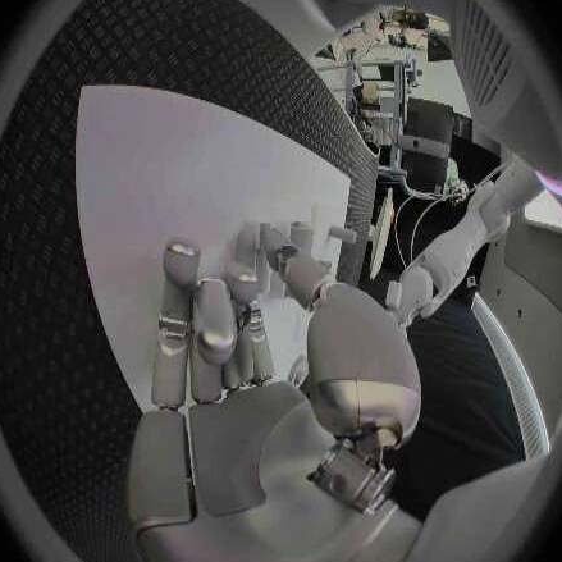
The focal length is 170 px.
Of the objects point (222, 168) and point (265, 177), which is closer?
point (222, 168)

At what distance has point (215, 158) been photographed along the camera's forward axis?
0.319 feet

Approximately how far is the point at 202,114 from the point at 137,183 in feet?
0.172

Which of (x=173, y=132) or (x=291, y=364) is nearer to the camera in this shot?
(x=173, y=132)

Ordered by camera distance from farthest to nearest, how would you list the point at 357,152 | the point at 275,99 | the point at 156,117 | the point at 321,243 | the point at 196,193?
the point at 357,152
the point at 321,243
the point at 275,99
the point at 196,193
the point at 156,117

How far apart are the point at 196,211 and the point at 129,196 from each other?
4.2 centimetres

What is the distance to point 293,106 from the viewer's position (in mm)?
140

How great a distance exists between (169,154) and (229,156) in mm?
43

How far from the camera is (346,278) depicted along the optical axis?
479 millimetres

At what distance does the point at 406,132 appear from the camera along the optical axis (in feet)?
2.633

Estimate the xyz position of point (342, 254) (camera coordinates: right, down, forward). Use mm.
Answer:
(143, -50, 383)

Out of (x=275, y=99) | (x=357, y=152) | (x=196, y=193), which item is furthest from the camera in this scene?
(x=357, y=152)

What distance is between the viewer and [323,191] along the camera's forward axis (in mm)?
226

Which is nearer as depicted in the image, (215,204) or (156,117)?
(156,117)

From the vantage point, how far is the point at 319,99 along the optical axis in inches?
6.69

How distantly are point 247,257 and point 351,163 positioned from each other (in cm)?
29.7

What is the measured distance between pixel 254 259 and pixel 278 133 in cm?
9.6

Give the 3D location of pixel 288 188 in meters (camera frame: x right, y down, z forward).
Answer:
(0.008, -0.075, 0.164)

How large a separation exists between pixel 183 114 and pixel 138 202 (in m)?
0.049

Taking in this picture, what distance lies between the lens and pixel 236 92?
0.303 feet

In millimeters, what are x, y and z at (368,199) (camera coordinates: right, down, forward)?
(287, -215, 500)

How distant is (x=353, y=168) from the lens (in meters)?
0.324

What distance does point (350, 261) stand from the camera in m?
0.469
